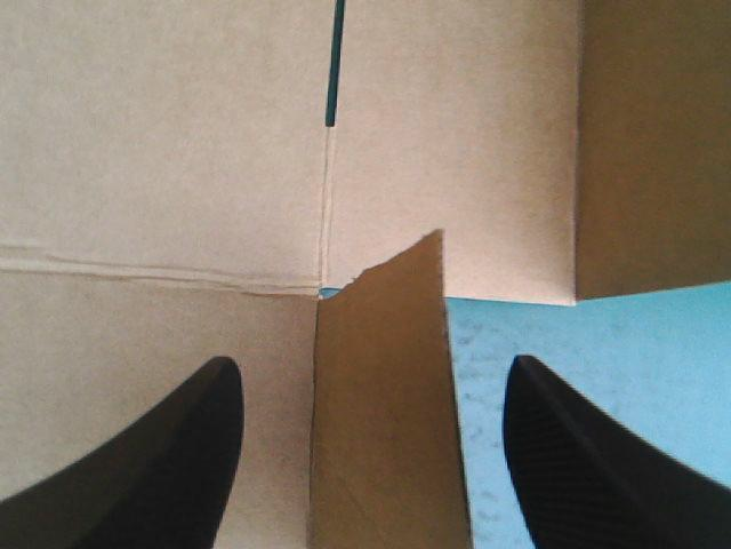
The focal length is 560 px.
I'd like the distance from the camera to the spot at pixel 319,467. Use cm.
18.9 centimeters

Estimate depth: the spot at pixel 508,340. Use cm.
22.7 centimeters

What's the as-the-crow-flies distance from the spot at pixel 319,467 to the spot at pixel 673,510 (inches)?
5.5 inches

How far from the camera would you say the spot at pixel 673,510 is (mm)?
67 millimeters

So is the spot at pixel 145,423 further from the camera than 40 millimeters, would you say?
yes

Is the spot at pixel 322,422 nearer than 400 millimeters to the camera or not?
yes

